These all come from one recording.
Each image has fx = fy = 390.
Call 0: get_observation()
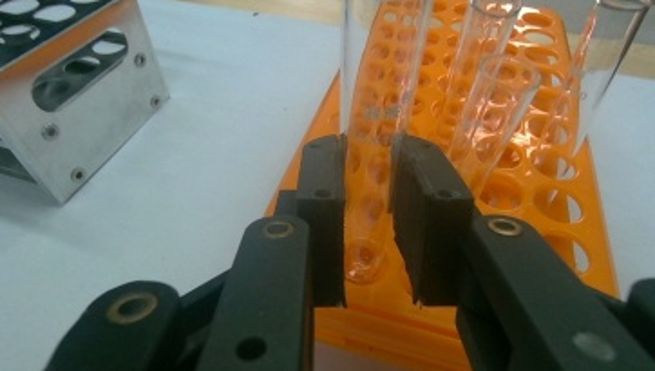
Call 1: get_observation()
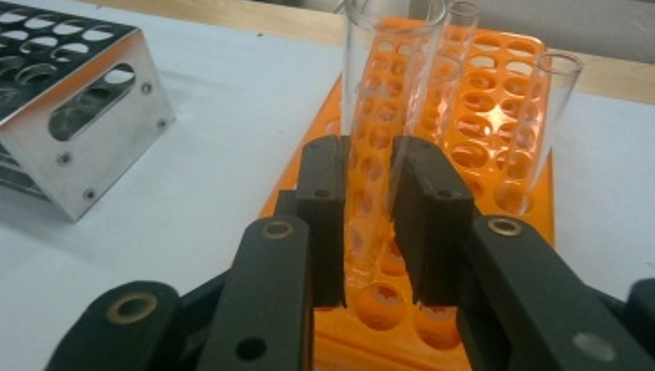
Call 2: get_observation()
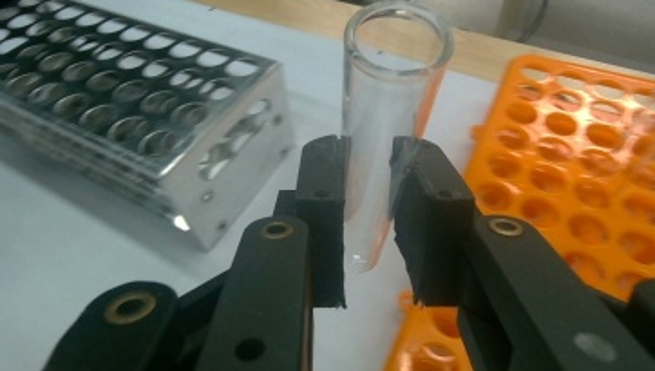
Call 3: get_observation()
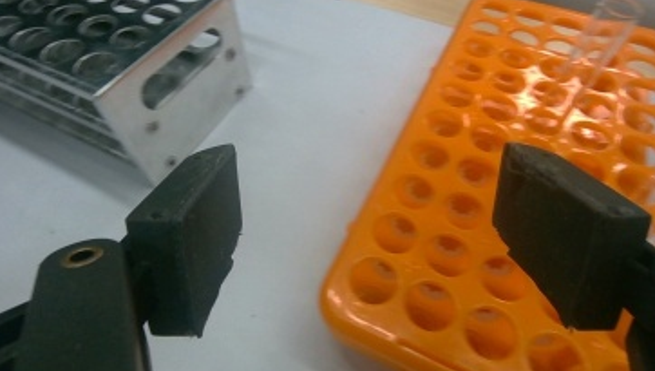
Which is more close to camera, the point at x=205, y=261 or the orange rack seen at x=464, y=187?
The point at x=205, y=261

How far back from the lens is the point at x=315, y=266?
8.1 inches

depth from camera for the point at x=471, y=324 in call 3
5.5 inches

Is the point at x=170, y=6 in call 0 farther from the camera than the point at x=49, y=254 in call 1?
Yes

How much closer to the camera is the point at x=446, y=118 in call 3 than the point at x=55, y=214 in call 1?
1.8 inches

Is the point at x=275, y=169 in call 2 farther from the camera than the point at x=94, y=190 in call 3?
Yes

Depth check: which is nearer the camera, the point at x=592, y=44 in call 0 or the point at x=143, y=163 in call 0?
The point at x=592, y=44 in call 0

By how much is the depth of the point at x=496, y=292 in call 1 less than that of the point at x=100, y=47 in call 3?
5.2 inches

